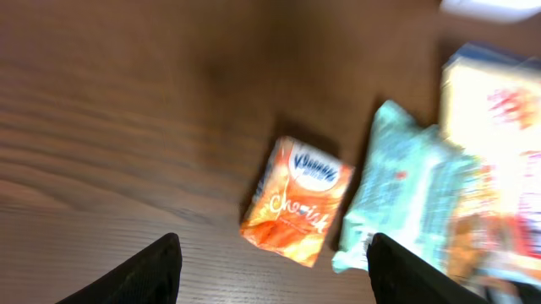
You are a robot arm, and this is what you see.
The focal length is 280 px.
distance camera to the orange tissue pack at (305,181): 18 cm.
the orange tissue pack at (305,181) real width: 5 cm.
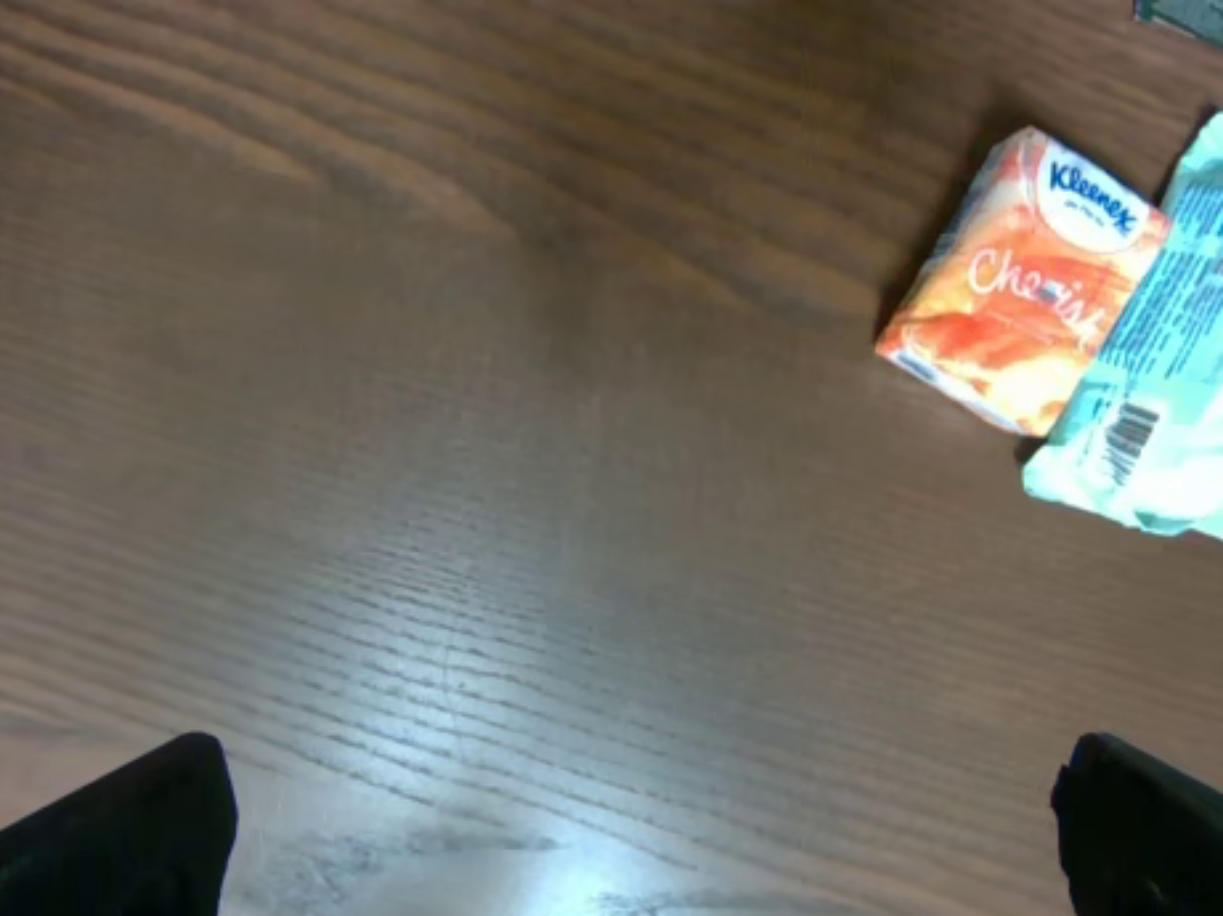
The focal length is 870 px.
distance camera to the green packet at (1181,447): 25 cm.
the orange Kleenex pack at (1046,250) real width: 5 cm.
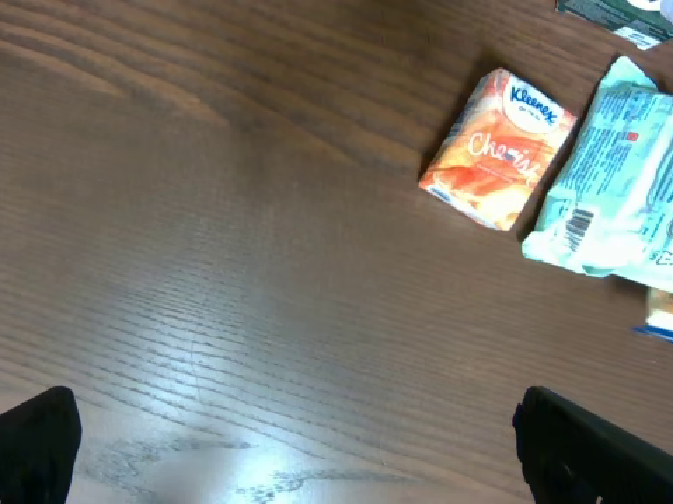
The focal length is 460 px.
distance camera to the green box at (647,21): 25 cm.
